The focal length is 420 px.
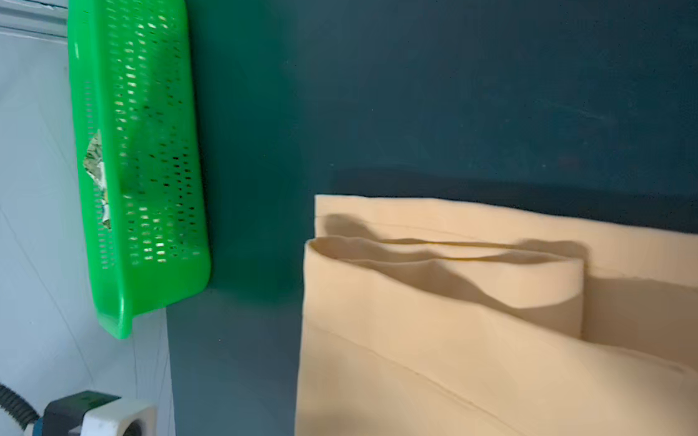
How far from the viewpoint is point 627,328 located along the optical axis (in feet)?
0.457

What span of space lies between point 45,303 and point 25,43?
13.07 inches

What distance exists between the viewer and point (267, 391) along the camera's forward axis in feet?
1.129

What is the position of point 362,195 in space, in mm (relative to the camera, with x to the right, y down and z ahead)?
(7, -11, 243)

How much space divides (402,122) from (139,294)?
0.943 ft

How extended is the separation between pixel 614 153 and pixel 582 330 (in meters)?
0.054

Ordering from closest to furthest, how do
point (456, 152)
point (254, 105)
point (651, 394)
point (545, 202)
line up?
1. point (651, 394)
2. point (545, 202)
3. point (456, 152)
4. point (254, 105)

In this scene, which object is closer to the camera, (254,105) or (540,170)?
(540,170)

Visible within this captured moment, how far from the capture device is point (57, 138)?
57.2 cm

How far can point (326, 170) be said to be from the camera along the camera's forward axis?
27.1 centimetres

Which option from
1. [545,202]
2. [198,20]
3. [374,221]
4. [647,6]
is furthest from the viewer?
[198,20]

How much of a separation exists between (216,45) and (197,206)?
5.75 inches

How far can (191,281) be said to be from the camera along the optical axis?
1.371 ft

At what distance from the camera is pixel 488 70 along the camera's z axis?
0.182 m

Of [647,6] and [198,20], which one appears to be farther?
[198,20]

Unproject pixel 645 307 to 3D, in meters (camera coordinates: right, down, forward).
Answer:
(0.091, 0.027, 0.136)

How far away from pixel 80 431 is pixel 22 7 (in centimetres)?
55.0

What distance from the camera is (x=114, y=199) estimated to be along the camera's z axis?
35.2 cm

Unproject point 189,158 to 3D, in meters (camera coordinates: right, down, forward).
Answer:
(-0.164, -0.055, 0.424)

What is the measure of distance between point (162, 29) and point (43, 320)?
0.418m

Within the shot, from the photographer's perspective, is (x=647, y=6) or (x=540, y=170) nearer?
(x=647, y=6)

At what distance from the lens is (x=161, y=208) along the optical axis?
1.287ft

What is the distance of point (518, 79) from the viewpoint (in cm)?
17.2
